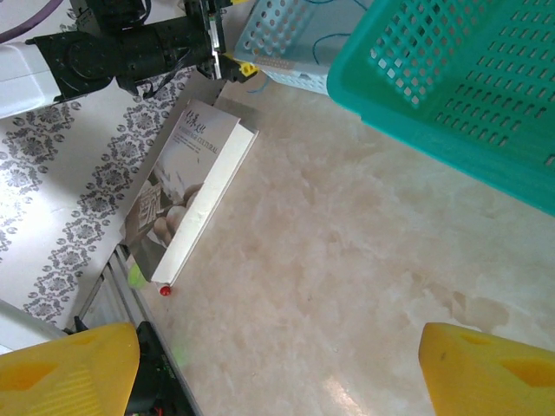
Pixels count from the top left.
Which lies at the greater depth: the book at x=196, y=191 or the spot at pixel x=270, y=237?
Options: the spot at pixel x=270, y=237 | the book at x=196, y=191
the book at x=196, y=191
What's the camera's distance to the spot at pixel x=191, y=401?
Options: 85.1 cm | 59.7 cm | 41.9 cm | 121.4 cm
41.9 cm
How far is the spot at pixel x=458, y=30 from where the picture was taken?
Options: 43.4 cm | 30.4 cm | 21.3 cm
30.4 cm
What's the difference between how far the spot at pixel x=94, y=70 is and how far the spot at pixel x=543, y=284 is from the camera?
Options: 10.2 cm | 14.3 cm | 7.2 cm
10.2 cm
